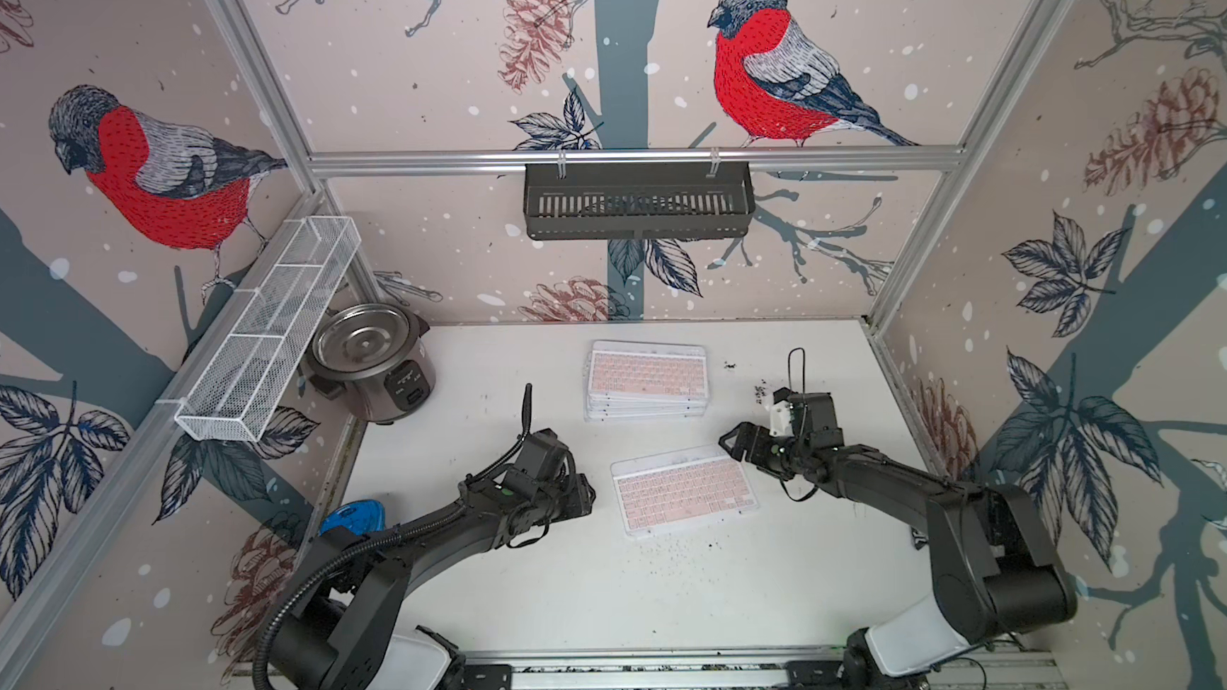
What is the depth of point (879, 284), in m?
1.200
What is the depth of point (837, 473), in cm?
67.2
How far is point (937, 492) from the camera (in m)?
0.522
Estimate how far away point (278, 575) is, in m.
0.883
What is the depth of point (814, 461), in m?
0.714
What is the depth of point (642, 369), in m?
1.096
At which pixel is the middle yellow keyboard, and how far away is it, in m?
(650, 411), 1.058 m
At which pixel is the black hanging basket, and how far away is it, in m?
(562, 202), 0.957 m
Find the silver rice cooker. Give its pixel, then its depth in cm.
(372, 357), 100.6 cm
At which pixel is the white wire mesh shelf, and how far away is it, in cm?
(258, 345), 77.3 cm
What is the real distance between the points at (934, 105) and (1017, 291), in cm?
35.8
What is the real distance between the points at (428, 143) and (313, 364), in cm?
45.7
